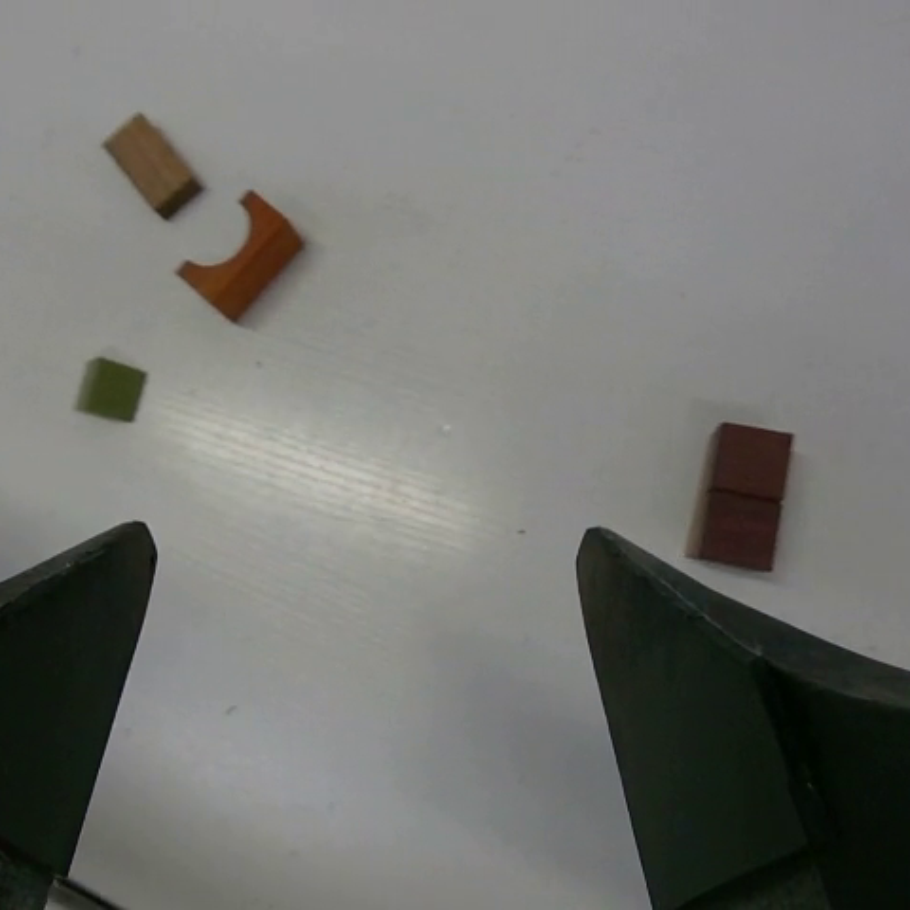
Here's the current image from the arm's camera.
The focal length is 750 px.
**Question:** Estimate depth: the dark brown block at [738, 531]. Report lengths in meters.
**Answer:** 0.316 m

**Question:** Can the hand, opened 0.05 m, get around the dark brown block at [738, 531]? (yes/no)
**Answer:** yes

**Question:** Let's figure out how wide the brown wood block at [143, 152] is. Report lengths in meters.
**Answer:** 0.029 m

